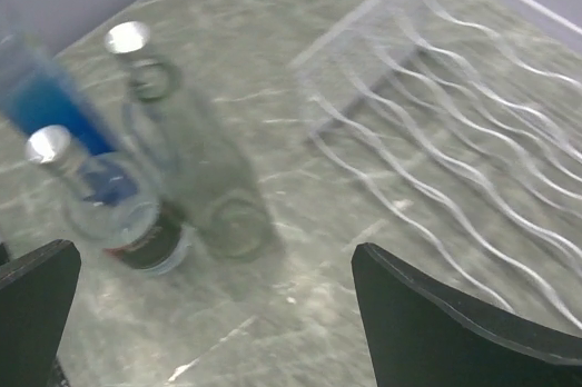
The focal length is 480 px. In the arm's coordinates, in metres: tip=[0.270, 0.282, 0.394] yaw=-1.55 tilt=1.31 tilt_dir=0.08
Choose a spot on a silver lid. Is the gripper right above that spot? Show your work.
Silver lid: pixel (128, 43)
Where the gripper would land: (307, 366)
Error right in the image ≈ -0.113 m
Error up in the image ≈ 0.233 m
Image right, in the arm's axes = (cos(yaw), sin(yaw)) = (cos(-1.55), sin(-1.55)) = (0.021, -1.000)
Image up, in the arm's axes = (-sin(yaw), cos(yaw)) = (1.000, 0.021)
Move = error right × image right + error up × image up = -0.113 × (0.021, -1.000) + 0.233 × (1.000, 0.021) = (0.231, 0.118) m
Target = tip + move = (0.270, 0.282) + (0.231, 0.118) = (0.501, 0.400) m
Length of the move = √(0.231² + 0.118²) = 0.259 m
Lined up (within 0.02 m)? 0.259 ≥ 0.02, so no
